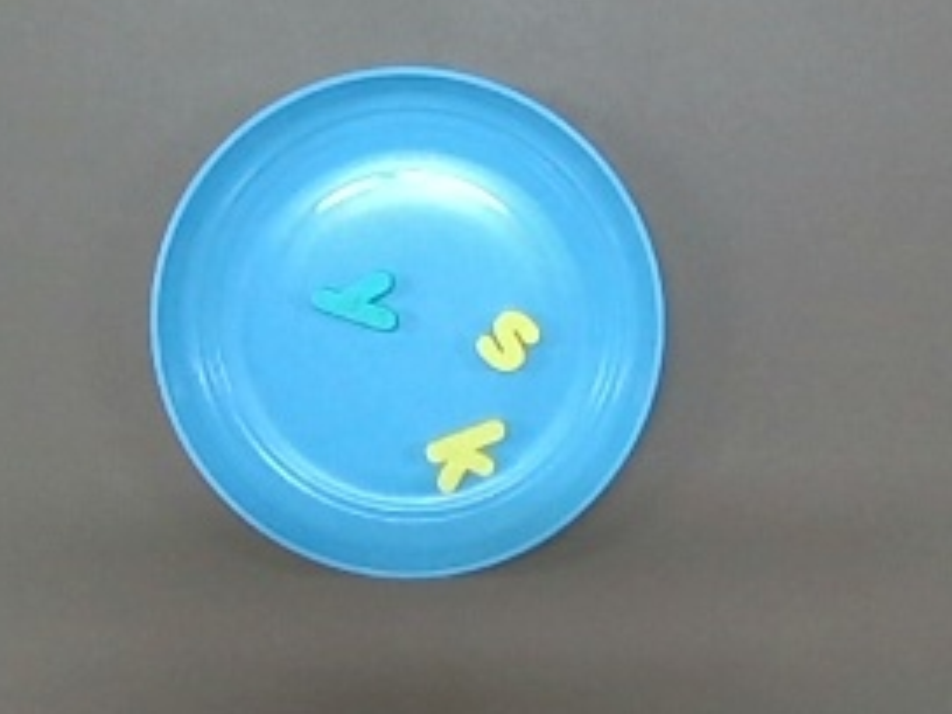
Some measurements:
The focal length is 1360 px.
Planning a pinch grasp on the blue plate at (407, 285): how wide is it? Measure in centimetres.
It's about 20 centimetres across.
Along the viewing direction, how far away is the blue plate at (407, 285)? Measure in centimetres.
Depth: 54 centimetres.
